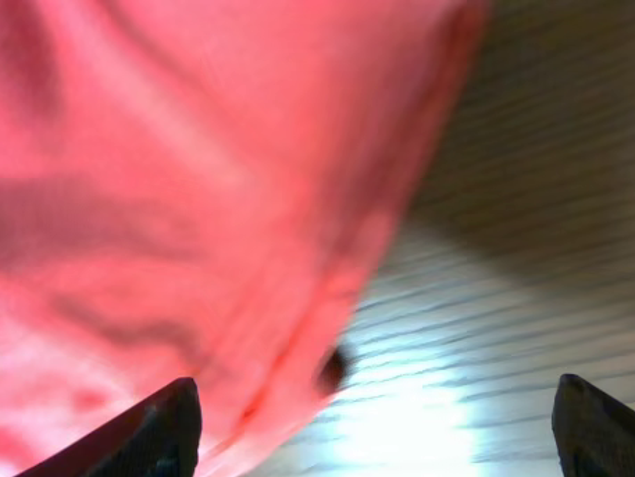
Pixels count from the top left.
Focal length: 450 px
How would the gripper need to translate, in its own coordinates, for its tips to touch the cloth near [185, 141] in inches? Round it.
3in left, 2in up, 3in forward

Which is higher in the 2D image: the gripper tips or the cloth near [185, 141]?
the cloth near [185, 141]

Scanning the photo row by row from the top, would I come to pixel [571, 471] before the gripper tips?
no

